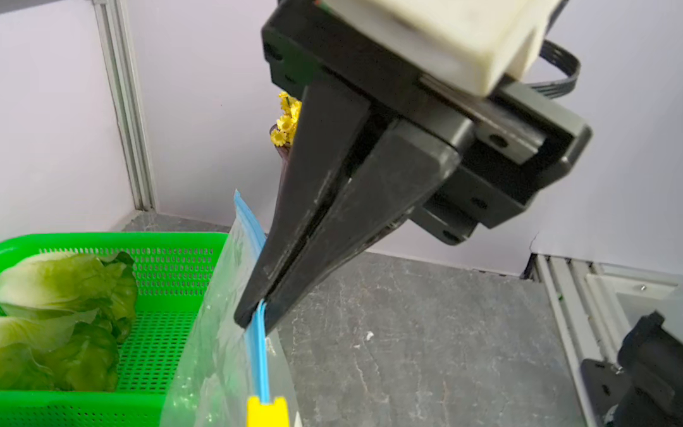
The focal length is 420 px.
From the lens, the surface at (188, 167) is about 78.7 cm away.
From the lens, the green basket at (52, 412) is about 35.5 cm away.
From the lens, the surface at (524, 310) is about 65.1 cm away.
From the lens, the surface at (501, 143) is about 12.8 cm away.
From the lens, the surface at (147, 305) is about 55.4 cm away.
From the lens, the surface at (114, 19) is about 67.0 cm away.
